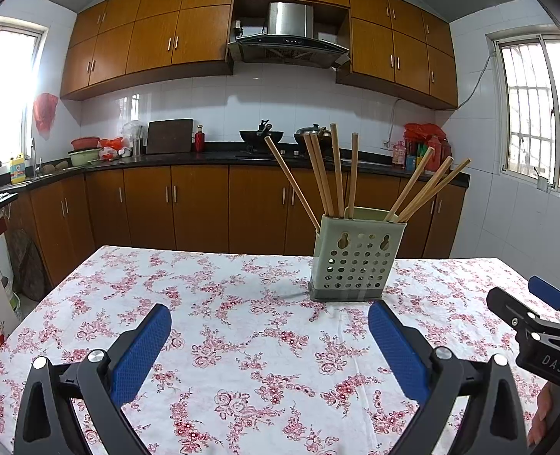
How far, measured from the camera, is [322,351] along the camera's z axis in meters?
0.265

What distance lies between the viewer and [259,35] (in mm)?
1207

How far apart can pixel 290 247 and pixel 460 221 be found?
153.9 cm

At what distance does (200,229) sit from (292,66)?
1.540 metres

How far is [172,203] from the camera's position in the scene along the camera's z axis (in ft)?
4.713

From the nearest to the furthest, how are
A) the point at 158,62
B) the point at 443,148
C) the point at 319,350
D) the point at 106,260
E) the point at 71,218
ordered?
the point at 319,350, the point at 106,260, the point at 71,218, the point at 158,62, the point at 443,148

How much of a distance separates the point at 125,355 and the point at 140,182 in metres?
1.599

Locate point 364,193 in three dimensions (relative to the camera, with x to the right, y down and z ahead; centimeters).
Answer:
(57.3, -23.3, 152.4)

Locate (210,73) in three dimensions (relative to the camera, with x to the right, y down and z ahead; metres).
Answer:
(-0.556, -1.275, 1.603)

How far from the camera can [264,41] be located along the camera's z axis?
124.4 cm

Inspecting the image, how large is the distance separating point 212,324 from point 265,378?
11.0cm

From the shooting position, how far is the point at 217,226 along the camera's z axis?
4.990 feet

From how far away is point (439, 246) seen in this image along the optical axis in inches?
67.94

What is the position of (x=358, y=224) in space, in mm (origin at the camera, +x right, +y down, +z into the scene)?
(109, -4, 318)

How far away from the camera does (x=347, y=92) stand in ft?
5.902

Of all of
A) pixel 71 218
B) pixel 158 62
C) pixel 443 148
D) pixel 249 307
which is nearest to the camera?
pixel 249 307

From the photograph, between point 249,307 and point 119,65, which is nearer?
point 249,307

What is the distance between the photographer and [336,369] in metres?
0.237

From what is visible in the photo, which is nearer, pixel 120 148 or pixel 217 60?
pixel 217 60

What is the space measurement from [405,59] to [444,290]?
191.8 cm

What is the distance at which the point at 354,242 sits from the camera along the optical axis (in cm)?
32.9

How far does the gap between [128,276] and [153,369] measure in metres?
0.226

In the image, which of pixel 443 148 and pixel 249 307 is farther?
pixel 443 148
